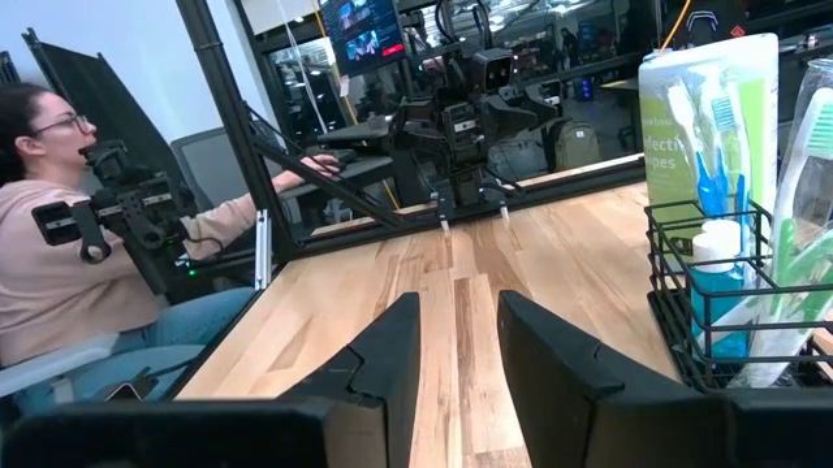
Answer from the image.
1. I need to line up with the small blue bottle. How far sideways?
My estimate is 7.1 inches right.
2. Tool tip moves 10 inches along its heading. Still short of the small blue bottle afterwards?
No.
